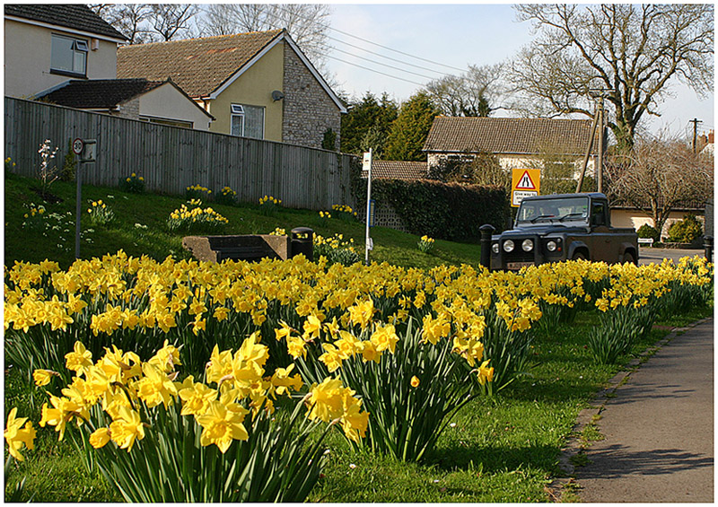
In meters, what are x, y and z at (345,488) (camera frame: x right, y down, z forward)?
(-0.07, 1.19, 3.73)

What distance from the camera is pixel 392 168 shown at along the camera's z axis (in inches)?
1998

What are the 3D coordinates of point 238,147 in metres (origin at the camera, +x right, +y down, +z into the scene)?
(-3.20, -2.81, 19.55)

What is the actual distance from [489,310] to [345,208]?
48.1 feet

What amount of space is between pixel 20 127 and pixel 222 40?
1750cm

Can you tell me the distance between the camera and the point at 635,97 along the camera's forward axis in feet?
157

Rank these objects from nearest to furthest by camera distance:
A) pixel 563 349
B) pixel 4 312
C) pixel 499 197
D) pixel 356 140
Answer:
1. pixel 4 312
2. pixel 563 349
3. pixel 499 197
4. pixel 356 140

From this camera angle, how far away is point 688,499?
12.3ft

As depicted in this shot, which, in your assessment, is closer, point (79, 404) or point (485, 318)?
point (79, 404)

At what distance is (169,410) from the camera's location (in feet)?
9.30

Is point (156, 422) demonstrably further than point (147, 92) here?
No

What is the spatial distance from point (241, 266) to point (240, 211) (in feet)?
31.8

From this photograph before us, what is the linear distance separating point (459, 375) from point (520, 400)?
2.05 feet

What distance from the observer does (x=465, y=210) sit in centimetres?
2803

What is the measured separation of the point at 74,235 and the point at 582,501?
10.2 meters

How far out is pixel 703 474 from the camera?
4.13 m

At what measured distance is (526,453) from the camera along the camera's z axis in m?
4.46

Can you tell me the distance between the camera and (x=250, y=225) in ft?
52.3

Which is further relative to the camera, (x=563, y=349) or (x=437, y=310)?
(x=563, y=349)

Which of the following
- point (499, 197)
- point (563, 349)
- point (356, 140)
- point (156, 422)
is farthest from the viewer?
point (356, 140)

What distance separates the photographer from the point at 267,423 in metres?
2.94

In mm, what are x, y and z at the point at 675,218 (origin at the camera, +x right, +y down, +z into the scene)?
(20390, -2256, 47562)

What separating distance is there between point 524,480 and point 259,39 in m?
28.3
